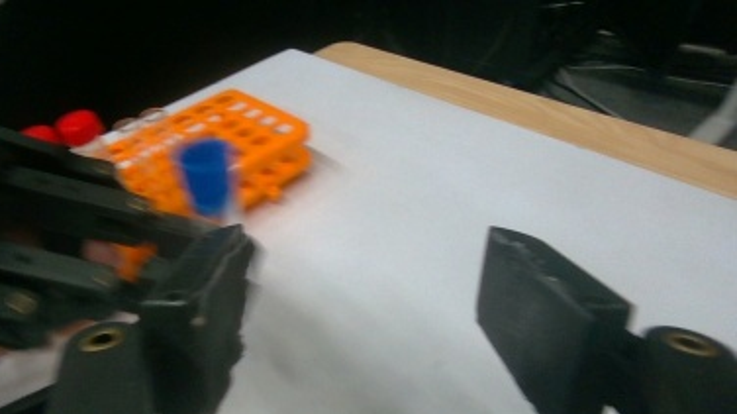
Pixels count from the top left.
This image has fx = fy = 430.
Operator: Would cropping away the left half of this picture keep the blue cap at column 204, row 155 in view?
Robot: no
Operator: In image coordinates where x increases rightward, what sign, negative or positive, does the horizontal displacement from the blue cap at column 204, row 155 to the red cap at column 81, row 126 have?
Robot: negative
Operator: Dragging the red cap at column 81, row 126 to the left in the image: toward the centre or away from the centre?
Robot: away from the centre
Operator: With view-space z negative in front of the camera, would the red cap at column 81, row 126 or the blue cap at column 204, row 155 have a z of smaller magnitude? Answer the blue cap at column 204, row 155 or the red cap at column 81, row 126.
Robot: the blue cap
